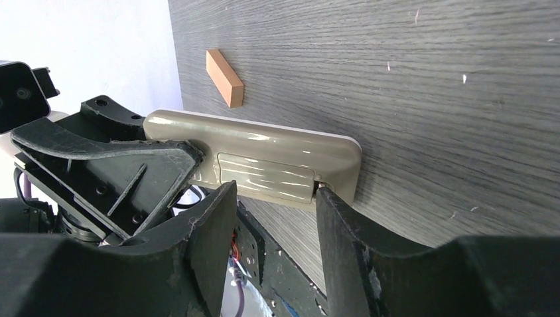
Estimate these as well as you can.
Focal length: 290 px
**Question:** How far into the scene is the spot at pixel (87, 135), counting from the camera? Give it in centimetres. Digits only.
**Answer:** 20.8

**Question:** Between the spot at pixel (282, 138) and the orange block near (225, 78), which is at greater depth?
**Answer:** orange block near (225, 78)

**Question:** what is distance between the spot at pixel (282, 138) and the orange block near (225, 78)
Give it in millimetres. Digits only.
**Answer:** 158

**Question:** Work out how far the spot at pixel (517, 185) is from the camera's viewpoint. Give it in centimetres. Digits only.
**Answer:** 9.6

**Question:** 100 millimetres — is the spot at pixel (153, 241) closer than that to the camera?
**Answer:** Yes.

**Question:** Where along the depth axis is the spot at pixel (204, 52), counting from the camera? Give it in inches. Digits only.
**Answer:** 14.3

